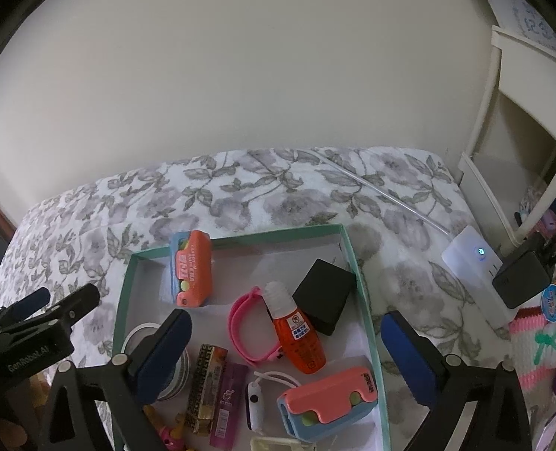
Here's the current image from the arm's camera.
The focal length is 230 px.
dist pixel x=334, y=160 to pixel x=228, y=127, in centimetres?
The direct distance between pixel x=334, y=160 and pixel x=228, y=127 works out to 17.9 centimetres.
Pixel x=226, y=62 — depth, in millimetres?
Relative to the camera, pixel x=226, y=62 sits at a depth of 271 millimetres.
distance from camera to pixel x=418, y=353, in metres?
Pixel x=418, y=353 has a depth from the camera of 0.064 metres.
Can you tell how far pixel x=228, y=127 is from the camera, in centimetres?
Measured from the camera, pixel x=228, y=127 is 35.0 centimetres away.
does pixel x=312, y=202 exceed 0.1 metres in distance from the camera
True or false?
true
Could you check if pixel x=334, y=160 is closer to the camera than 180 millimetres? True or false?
false
